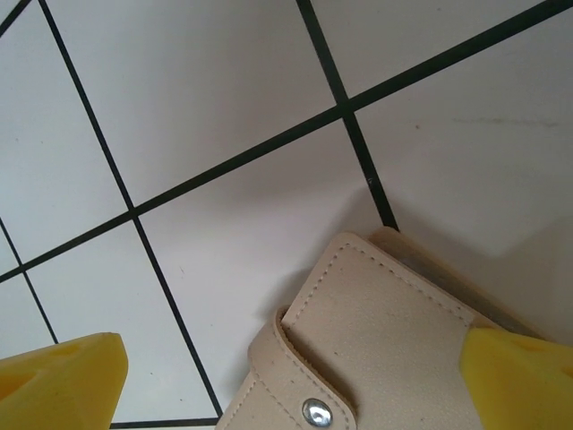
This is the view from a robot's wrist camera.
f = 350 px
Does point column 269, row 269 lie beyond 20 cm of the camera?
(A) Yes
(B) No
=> B
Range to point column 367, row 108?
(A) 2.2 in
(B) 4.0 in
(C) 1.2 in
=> B
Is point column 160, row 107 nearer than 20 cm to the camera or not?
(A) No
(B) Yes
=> B
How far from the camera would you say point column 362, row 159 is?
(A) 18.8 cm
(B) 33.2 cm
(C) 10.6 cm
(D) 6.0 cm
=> C
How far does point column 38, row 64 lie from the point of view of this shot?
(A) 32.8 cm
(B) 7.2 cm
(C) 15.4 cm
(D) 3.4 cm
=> C
